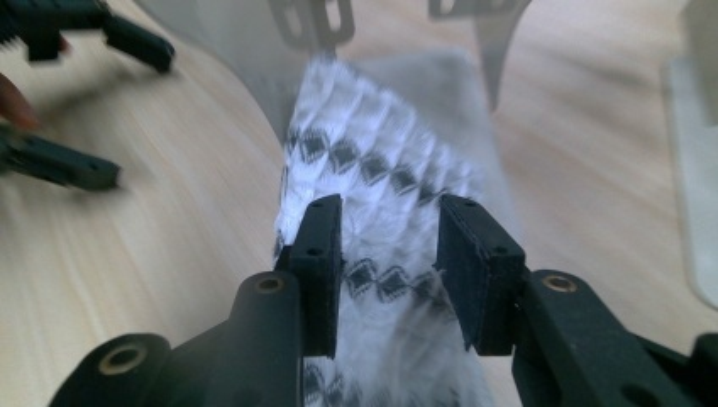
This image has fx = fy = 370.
* **depth of the spot at pixel 559,128:** 179 mm
* **the spot at pixel 114,172 ↔ the spot at pixel 83,60 distance:** 151 mm
* **the spot at pixel 83,60 camera distance:** 273 mm
* **the spot at pixel 126,287 distance to camera:** 166 mm
* **straight-line distance the spot at pixel 554,295 to the spot at pixel 126,287:** 175 mm
* **the spot at pixel 554,295 or the spot at pixel 491,163 in front:** the spot at pixel 554,295
